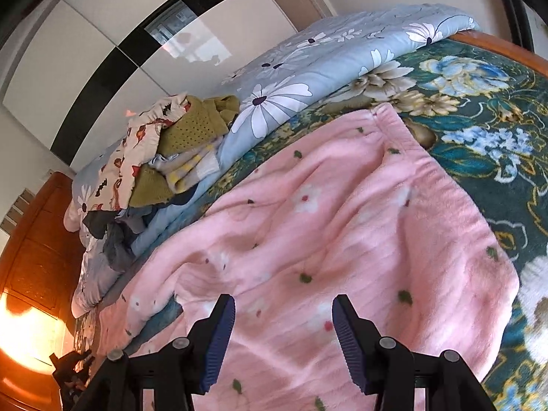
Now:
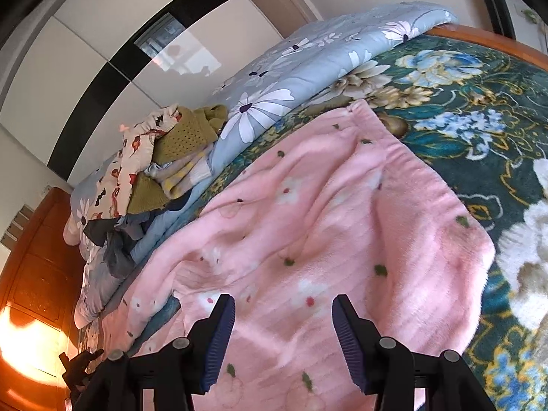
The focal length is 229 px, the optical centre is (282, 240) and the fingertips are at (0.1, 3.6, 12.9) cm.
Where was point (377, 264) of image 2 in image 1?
[401, 290]
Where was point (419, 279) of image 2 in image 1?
[447, 315]
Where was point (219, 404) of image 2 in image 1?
out of view
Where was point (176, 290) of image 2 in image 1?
[179, 296]
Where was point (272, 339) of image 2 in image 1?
[284, 362]
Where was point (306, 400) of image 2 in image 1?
out of view
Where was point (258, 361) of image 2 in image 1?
[267, 380]
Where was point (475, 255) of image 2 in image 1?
[504, 293]
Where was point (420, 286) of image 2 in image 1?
[447, 322]
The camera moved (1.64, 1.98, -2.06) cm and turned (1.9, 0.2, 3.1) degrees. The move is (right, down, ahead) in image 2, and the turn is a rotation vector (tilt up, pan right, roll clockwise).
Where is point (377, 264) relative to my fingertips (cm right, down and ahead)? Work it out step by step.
Match in image 1: (401, 290)
Lens distortion: too large to triangulate
Depth ≈ 18.3 cm
Right of the camera ≈ 8.1 cm
Down from the camera ≈ 2.1 cm
Offset = (right, down, depth) − fingertips = (8.1, 2.1, 18.3) − (0.1, 3.6, 12.9) = (8.0, -1.5, 5.4) cm
Between the fingers? no
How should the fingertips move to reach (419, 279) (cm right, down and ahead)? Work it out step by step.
Match in image 1: (447, 315)
Lens distortion: too large to triangulate
Depth ≈ 13.5 cm
Right of the camera ≈ 9.4 cm
Down from the camera ≈ 2.7 cm
Offset = (right, down, depth) − fingertips = (9.4, 2.7, 13.5) − (0.1, 3.6, 12.9) = (9.3, -0.9, 0.6) cm
Between the fingers? no
